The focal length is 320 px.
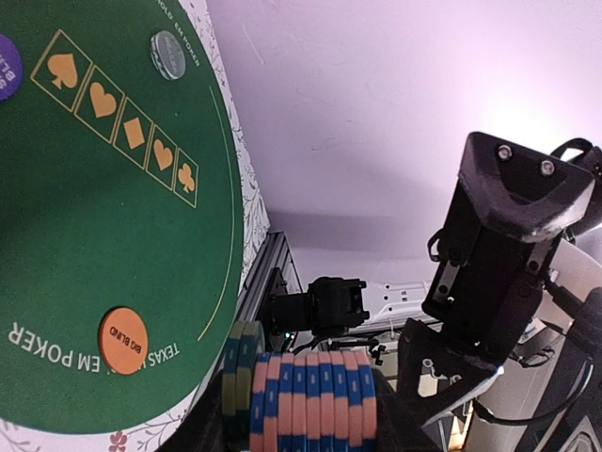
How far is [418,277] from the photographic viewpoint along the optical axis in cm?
71.9

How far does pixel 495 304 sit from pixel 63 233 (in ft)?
0.872

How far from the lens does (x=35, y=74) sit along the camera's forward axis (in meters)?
0.146

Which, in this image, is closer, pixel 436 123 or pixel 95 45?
pixel 95 45

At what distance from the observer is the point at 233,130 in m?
0.495

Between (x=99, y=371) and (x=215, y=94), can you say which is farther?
(x=215, y=94)

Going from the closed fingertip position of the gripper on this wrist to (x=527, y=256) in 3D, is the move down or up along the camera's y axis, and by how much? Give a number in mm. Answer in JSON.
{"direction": "up", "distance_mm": 33}

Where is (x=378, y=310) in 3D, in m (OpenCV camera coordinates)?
(0.117, 0.129, 0.445)

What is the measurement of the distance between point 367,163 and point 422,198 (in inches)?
5.59

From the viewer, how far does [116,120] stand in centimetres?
22.9

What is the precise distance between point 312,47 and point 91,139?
44.9 centimetres

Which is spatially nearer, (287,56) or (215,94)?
(215,94)

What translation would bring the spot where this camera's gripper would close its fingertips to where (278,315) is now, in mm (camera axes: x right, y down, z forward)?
(-30, 95, 389)

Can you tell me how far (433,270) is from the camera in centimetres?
70.7

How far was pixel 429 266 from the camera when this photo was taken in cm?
70.4

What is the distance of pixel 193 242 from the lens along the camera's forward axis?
0.328m

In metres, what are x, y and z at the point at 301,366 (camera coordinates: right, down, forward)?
(0.001, 0.036, 0.075)

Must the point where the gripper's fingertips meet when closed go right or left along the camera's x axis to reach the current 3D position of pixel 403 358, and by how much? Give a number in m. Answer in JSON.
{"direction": "right", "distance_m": 0.055}

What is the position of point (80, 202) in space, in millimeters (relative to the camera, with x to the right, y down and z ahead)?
(-149, -13, 185)

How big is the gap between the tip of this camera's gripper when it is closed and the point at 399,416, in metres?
0.039

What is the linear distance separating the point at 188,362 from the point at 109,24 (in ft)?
1.059

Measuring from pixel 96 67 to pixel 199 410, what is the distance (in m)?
0.261

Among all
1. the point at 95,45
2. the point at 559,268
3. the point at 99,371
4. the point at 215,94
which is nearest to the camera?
the point at 559,268

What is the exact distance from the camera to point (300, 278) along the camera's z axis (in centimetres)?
75.2

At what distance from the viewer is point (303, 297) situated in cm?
48.5

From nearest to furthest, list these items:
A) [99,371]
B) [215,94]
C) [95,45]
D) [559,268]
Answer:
1. [559,268]
2. [99,371]
3. [95,45]
4. [215,94]

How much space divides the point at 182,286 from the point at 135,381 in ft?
0.356
